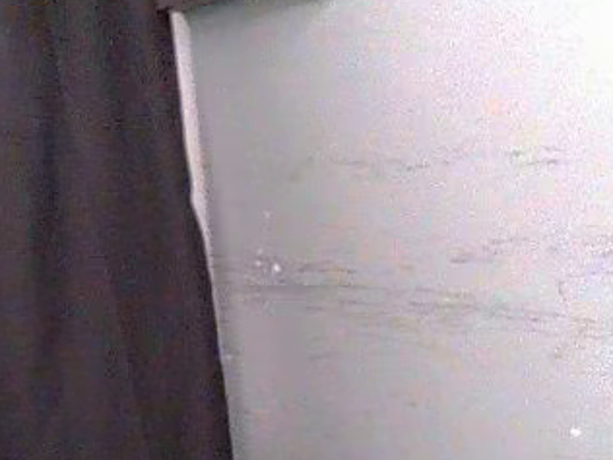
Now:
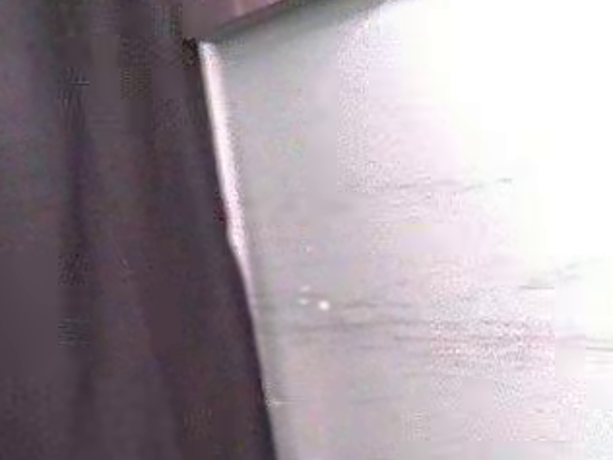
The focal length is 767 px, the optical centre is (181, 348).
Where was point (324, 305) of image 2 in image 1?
[277, 268]
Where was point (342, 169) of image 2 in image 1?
[300, 143]
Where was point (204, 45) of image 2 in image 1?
[175, 15]
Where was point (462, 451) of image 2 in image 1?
[396, 405]
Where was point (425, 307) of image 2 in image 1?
[370, 274]
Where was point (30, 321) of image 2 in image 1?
[0, 271]
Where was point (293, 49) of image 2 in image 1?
[261, 26]
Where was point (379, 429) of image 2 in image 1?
[322, 384]
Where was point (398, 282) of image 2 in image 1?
[347, 250]
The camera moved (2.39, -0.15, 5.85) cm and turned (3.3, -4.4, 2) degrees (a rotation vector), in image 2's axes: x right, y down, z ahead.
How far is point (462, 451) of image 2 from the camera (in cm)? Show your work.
In image 1: (396, 405)
Lens distortion: small
Corrected for the turn = (396, 405) rotated by (-3.3, 4.4, -2) degrees = (465, 443)
Parallax in y = 443 - 451 = -8 px, too small to triangulate
Estimated depth ≈ 72.6 cm
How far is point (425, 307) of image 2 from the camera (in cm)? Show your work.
In image 1: (370, 274)
Lens distortion: small
Corrected for the turn = (370, 274) rotated by (-3.3, 4.4, -2) degrees = (431, 310)
Parallax in x = 431 - 425 = 6 px, too small to triangulate
Estimated depth ≈ 72.0 cm
